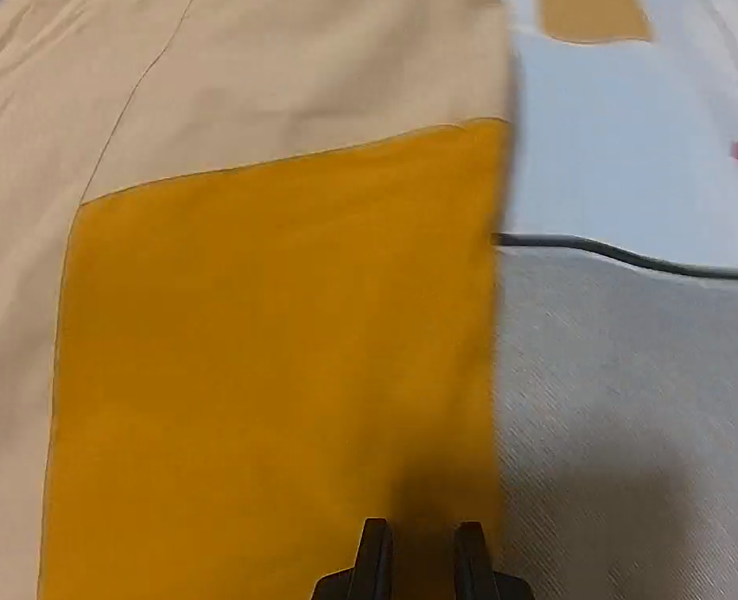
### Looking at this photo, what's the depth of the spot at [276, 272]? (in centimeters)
16.2 cm

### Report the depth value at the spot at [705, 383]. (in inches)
5.2 in

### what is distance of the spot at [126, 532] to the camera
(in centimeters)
12.8 cm

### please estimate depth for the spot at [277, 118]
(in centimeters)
19.5 cm

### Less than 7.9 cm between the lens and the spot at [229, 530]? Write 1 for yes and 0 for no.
0

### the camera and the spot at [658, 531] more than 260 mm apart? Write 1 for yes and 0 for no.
0

